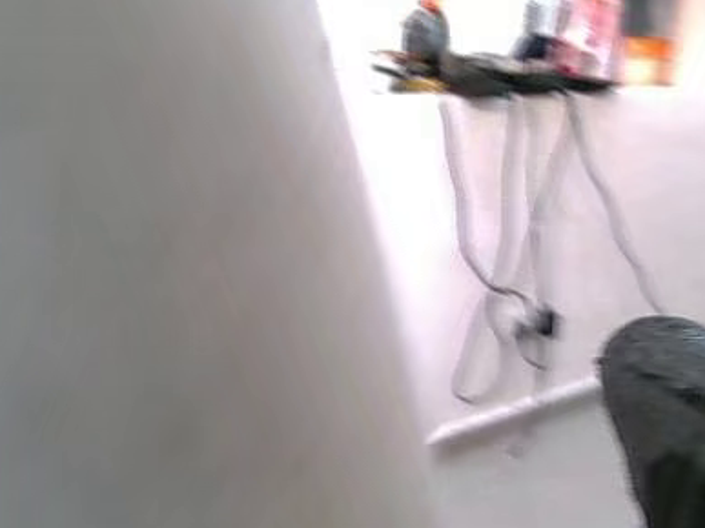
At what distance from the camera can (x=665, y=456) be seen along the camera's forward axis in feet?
0.252

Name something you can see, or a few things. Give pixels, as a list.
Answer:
- leg [62,279]

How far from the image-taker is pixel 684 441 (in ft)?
0.246

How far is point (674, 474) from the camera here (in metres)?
0.075

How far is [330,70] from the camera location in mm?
101

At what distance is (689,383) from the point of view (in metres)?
0.080

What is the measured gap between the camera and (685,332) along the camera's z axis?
0.106 metres
